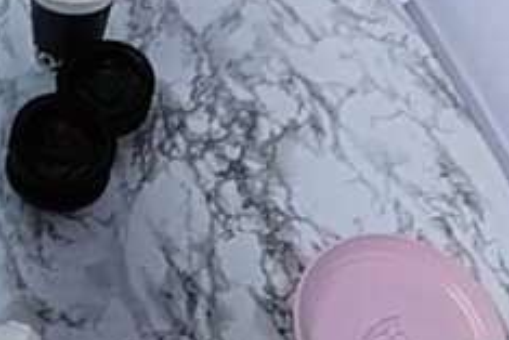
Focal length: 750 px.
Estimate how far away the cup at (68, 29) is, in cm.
69.8
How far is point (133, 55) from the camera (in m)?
0.678
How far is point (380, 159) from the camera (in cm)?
74.3
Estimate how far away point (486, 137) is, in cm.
80.1
